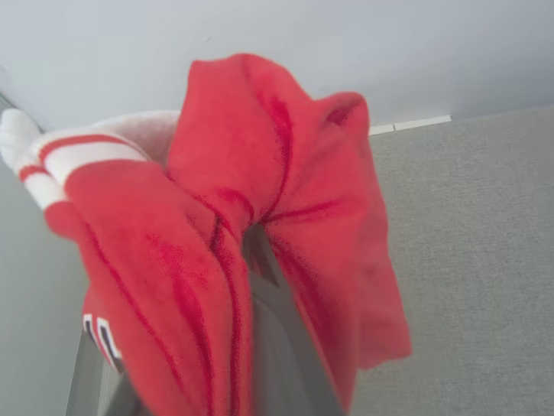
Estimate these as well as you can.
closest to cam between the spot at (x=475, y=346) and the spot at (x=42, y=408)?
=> Pretty sure it's the spot at (x=475, y=346).
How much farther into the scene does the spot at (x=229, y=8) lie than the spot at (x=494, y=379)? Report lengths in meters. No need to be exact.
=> by 0.16m
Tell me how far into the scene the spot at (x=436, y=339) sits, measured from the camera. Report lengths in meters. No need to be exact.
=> The spot at (x=436, y=339) sits about 0.30m away.
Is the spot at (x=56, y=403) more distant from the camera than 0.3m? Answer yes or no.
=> yes
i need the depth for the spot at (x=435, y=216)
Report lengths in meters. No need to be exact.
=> Looks like 0.35m.
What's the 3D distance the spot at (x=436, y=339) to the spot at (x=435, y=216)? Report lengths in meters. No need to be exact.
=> Just about 0.11m.
